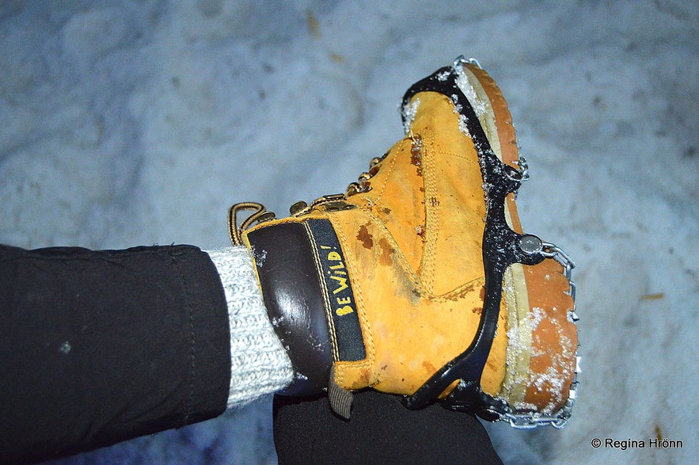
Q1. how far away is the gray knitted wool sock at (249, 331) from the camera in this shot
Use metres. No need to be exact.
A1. around 0.52 metres

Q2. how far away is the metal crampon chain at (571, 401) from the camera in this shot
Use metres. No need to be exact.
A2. around 0.57 metres

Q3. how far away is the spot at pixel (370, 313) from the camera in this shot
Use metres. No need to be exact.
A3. around 0.54 metres

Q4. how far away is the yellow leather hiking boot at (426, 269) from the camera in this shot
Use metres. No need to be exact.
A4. around 0.57 metres

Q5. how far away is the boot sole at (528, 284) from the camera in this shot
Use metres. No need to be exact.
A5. around 0.58 metres

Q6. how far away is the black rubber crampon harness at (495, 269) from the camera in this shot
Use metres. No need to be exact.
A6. around 0.57 metres

